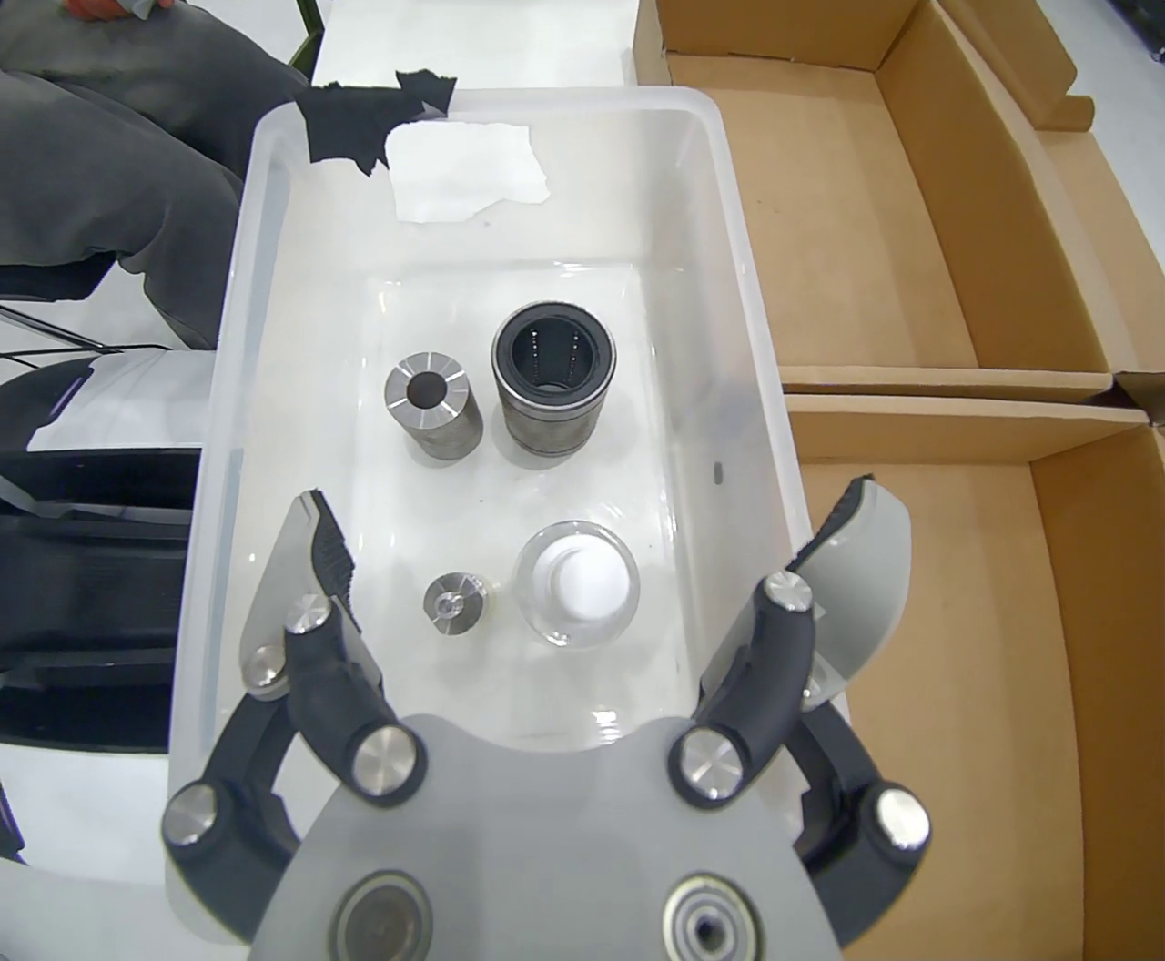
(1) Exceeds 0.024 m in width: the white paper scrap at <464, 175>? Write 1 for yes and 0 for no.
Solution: 1
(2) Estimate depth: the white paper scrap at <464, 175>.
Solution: 0.210 m
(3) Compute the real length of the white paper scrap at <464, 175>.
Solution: 0.072 m
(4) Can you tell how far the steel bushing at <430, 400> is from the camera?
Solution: 0.202 m
